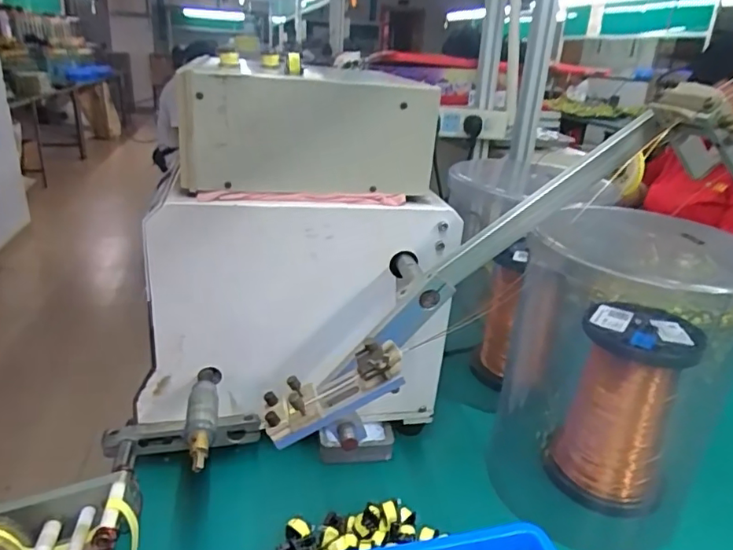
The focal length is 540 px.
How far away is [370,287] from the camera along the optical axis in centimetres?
57.9

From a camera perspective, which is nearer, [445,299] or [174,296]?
[445,299]

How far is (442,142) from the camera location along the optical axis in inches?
41.81

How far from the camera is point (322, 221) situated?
1.766 feet

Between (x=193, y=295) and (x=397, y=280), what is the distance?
21.5 cm

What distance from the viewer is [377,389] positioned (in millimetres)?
457

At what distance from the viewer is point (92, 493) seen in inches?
19.28

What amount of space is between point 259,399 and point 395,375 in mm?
211

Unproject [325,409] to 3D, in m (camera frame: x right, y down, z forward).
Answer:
(-0.035, 0.115, 0.459)

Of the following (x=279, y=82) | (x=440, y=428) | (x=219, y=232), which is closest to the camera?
(x=279, y=82)

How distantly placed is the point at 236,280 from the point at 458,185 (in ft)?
1.112

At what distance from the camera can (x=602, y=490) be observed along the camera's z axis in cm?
60.2

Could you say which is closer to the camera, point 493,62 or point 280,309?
point 280,309

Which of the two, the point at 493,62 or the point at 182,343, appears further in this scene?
the point at 493,62

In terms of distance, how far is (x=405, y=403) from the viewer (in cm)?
64.8

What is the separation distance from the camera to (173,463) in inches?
23.65

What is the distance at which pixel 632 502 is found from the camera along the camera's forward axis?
1.929 feet

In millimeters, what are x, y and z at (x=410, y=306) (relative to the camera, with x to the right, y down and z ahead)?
(40, 30, 498)

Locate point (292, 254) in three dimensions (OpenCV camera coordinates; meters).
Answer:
(-0.077, -0.021, 0.559)

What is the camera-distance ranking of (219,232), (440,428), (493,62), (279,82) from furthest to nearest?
(493,62) > (440,428) > (219,232) > (279,82)

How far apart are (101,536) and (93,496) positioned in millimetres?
63

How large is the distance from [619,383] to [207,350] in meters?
0.442

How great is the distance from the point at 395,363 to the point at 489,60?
831 mm
